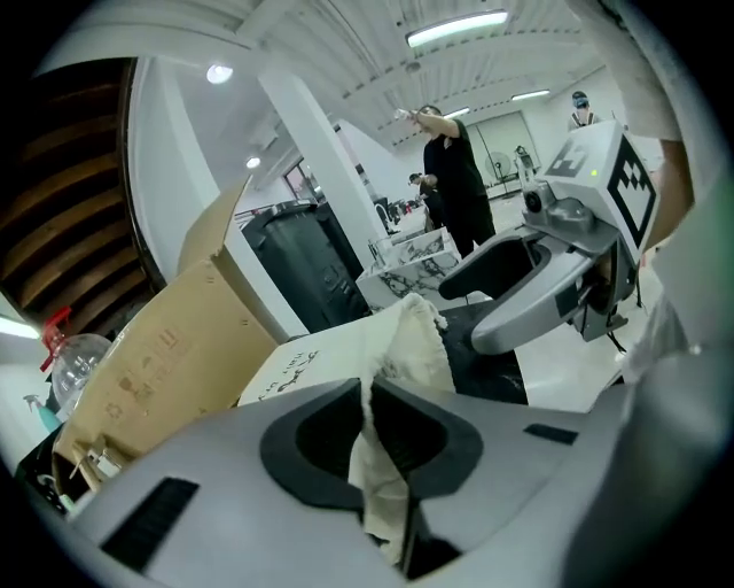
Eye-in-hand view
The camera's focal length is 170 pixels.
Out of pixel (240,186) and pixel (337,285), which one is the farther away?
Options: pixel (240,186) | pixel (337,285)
pixel (337,285)
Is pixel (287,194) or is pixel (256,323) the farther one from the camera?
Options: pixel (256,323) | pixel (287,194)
pixel (287,194)
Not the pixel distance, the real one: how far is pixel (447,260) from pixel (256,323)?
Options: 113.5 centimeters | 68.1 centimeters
68.1 centimeters
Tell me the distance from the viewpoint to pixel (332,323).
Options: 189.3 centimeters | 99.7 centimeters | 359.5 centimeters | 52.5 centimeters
99.7 centimeters
